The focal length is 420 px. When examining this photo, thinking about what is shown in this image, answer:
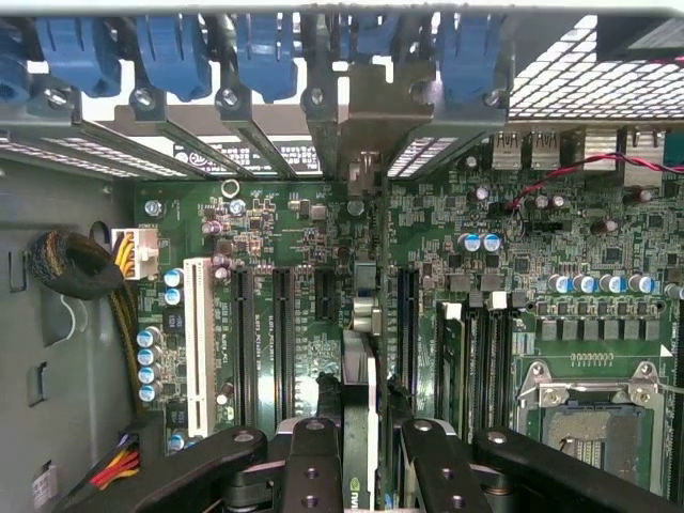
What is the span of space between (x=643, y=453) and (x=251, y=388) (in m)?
0.205

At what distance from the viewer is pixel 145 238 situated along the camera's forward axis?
195mm

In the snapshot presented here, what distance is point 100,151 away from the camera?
133mm

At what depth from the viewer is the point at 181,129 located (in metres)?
0.111

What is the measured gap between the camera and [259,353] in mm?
212

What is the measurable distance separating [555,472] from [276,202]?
161mm

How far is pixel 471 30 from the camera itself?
0.081 meters

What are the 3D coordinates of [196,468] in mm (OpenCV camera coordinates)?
(-29, 42, 85)

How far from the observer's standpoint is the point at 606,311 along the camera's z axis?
0.690ft

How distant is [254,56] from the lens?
0.084m

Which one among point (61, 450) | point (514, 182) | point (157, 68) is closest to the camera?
point (157, 68)

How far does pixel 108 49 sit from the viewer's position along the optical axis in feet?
0.291

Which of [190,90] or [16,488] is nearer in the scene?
[190,90]

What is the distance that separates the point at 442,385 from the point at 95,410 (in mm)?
164

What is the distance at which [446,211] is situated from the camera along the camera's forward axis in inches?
8.20

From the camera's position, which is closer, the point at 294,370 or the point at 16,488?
the point at 16,488

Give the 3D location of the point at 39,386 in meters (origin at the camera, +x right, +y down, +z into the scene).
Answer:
(-0.112, 0.047, 0.155)

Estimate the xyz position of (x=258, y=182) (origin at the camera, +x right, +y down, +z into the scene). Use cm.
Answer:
(-4.1, -3.9, 20.7)

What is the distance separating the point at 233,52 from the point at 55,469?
17.0cm

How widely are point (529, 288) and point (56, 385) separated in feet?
0.705

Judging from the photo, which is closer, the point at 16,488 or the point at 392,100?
the point at 392,100

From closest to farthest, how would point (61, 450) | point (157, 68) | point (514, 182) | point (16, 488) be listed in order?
point (157, 68) < point (16, 488) < point (61, 450) < point (514, 182)

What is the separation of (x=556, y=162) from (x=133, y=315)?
0.215 meters
